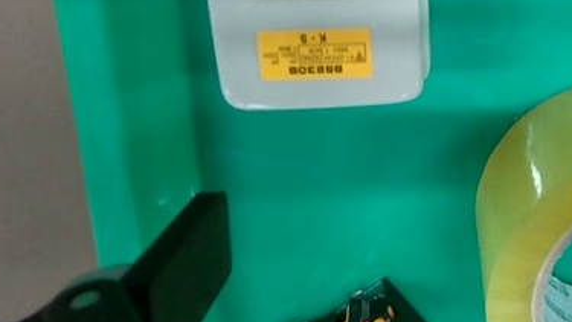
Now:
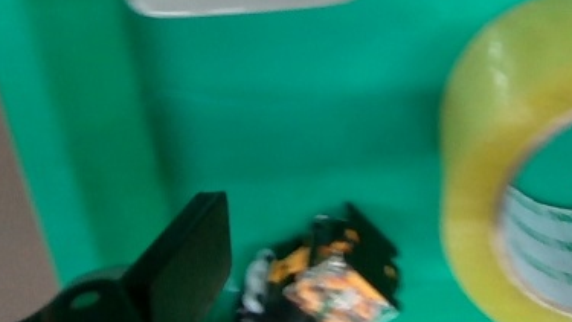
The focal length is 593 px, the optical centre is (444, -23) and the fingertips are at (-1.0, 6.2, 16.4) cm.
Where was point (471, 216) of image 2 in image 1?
[509, 297]
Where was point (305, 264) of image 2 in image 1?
out of view
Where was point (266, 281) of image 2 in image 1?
out of view
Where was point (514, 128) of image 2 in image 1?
[550, 215]
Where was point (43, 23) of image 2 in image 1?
[127, 107]
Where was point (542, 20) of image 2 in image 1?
out of view
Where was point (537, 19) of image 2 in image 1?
[571, 111]
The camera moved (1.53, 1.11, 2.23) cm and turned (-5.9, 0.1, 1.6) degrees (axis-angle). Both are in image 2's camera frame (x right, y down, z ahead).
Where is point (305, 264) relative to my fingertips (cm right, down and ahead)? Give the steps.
In image 1: out of view, so can't triangulate
Depth ≈ 20.4 cm
Right of the camera = (x - centre x) · depth / focal length = (305 - 444) · 20.4 / 593 = -4.8 cm
Down from the camera = (y - centre y) · depth / focal length = (264 - (-23)) · 20.4 / 593 = 9.9 cm
From the fingertips = (right, down, depth) - fingertips = (-4.8, 9.9, 20.4) - (-1.0, 6.2, 16.4) = (-3.8, 3.7, 4.0) cm
Between the fingers? no
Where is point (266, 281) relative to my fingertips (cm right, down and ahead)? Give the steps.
In image 1: out of view, so can't triangulate
Depth ≈ 20.9 cm
Right of the camera = (x - centre x) · depth / focal length = (266 - 444) · 20.9 / 593 = -6.3 cm
Down from the camera = (y - centre y) · depth / focal length = (281 - (-23)) · 20.9 / 593 = 10.7 cm
From the fingertips = (right, down, depth) - fingertips = (-6.3, 10.7, 20.9) - (-1.0, 6.2, 16.4) = (-5.3, 4.5, 4.5) cm
Between the fingers? no
